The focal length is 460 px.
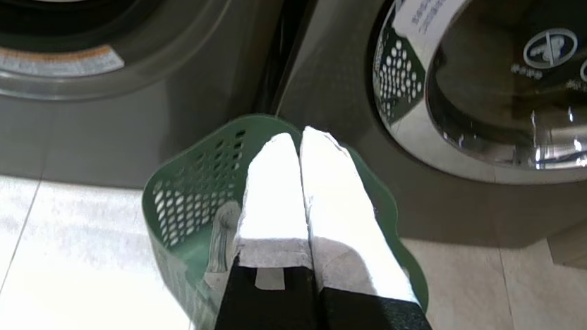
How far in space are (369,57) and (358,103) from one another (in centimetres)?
8.9

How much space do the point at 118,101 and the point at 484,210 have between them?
0.666 m

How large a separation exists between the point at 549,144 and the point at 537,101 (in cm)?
9.7

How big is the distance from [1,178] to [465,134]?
0.843m

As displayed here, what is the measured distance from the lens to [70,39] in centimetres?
60.8

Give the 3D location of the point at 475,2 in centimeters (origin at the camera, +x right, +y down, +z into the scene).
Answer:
(18.2, -16.4, 47.1)

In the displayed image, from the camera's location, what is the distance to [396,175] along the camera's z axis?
30.46 inches

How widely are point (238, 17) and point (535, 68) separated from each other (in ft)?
1.159

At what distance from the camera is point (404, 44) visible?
51.5cm

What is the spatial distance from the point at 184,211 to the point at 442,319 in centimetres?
57.3

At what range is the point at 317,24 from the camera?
0.539 m

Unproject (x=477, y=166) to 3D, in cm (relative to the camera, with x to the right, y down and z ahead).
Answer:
(27.1, 0.2, 69.6)

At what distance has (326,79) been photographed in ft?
1.991

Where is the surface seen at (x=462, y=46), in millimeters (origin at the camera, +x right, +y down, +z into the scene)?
(187, -133, 521)

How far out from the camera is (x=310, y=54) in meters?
0.583

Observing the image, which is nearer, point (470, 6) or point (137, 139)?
point (470, 6)

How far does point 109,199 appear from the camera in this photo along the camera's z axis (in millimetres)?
891

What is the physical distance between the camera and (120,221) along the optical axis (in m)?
0.874

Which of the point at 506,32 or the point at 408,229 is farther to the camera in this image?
the point at 408,229

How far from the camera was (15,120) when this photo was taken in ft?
2.306
